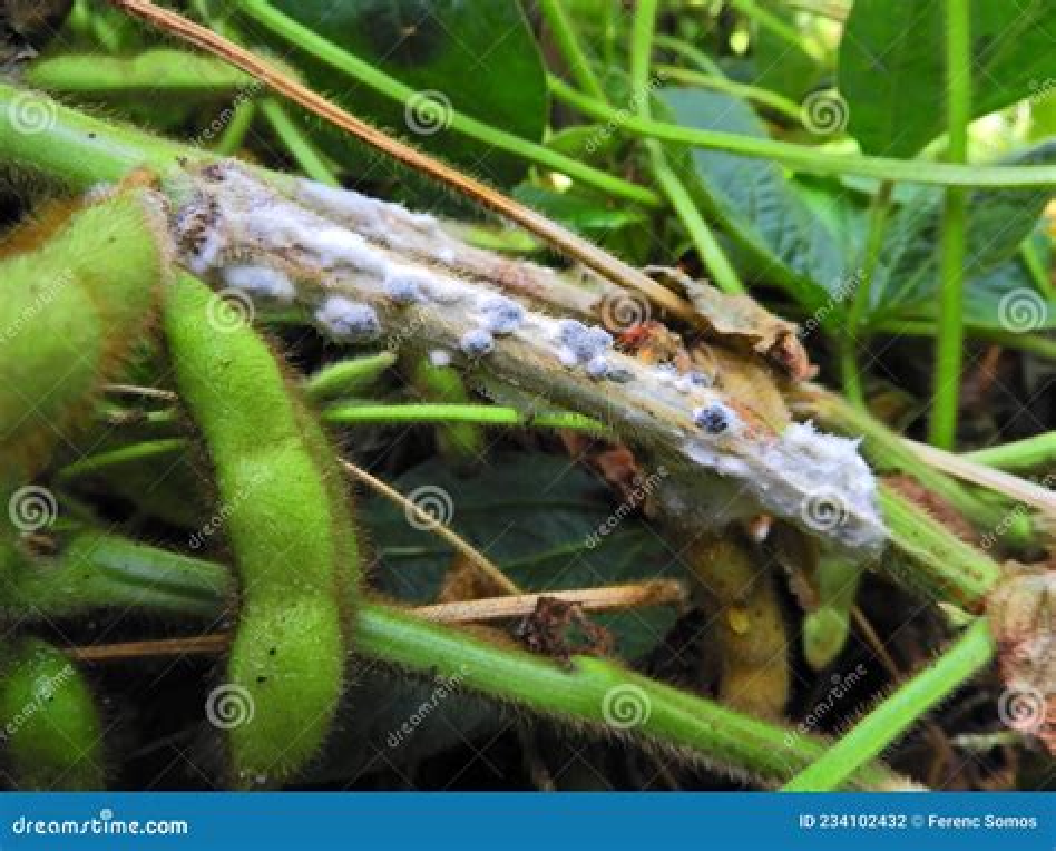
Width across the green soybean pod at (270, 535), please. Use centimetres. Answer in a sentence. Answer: My estimate is 1.1 cm.
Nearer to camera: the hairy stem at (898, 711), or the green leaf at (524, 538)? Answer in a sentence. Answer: The hairy stem sits closer.
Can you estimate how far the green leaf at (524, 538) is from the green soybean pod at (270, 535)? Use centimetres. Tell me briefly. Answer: Around 5.1 cm.
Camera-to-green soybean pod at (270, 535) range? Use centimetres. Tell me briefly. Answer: Approximately 17.9 cm.
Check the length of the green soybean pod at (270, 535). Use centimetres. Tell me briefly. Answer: close to 4.5 cm
